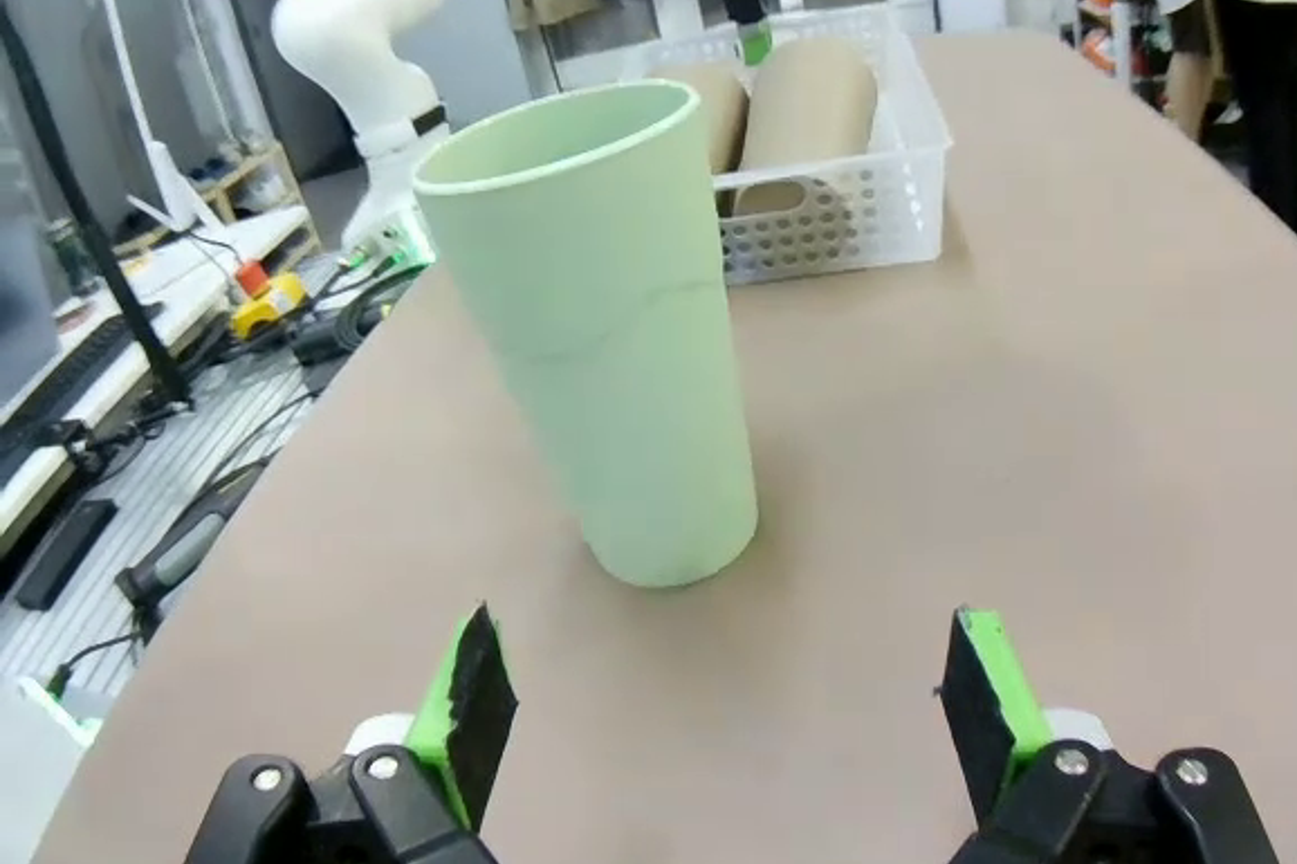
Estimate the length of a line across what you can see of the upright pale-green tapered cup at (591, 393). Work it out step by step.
Real span ≈ 16.9 cm
Edge pixels: (552, 97), (616, 578)
Apparent span = √((616 − 552)² + (578 − 97)²) = 485 px
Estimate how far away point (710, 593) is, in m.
0.279
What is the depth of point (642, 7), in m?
3.650
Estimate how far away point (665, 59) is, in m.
0.626
